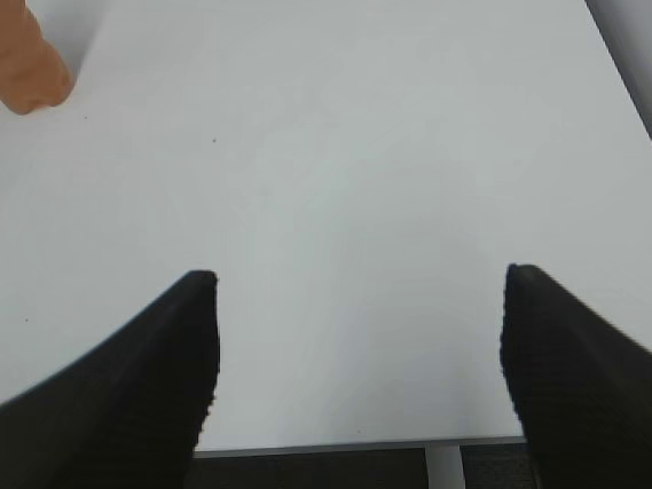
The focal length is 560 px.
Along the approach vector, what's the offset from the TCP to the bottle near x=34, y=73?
348 mm.
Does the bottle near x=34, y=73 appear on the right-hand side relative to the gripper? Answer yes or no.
No.
